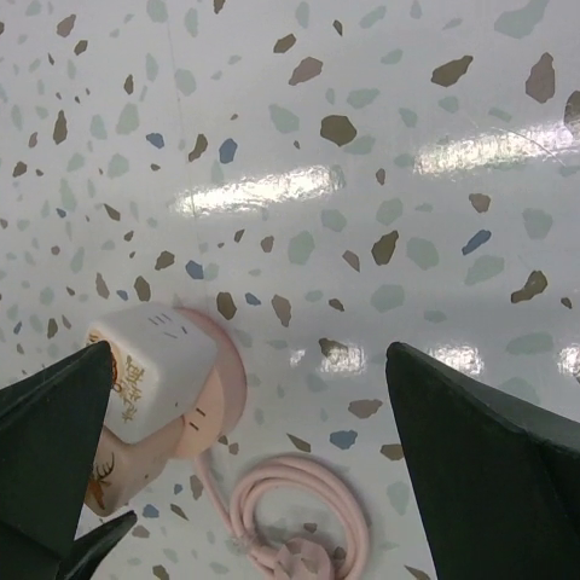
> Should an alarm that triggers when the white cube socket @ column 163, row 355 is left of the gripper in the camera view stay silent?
no
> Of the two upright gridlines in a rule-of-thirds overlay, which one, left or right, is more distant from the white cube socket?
right
